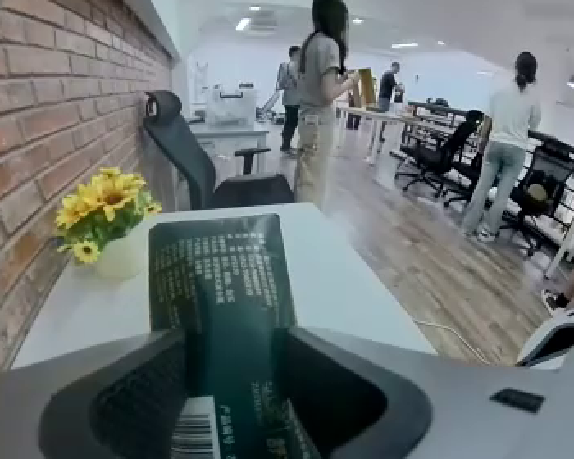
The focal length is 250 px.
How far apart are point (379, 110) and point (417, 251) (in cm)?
279.4

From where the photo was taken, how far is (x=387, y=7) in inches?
108.51

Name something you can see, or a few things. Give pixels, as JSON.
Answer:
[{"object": "dark green tissue pack", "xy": [218, 281]}]

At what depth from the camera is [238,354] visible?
9.6 centimetres

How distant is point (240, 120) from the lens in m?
1.76

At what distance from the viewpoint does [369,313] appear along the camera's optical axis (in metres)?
0.39

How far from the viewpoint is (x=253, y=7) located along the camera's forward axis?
243.9 centimetres

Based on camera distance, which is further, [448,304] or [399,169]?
[399,169]

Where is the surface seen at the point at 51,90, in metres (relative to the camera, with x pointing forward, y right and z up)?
(0.311, -0.456, 0.277)

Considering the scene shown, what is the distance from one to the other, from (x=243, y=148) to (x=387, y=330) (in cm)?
161.4

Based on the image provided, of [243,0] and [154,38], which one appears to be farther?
[243,0]

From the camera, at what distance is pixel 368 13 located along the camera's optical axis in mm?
2787

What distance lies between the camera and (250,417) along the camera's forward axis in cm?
8.9

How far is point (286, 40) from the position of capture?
3.47 metres

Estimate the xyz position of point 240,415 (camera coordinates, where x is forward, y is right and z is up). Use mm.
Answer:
(89, -16, -77)

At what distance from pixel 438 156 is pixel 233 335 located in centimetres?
323.6

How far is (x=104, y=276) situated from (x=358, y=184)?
2959 millimetres

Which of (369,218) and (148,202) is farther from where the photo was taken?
(369,218)
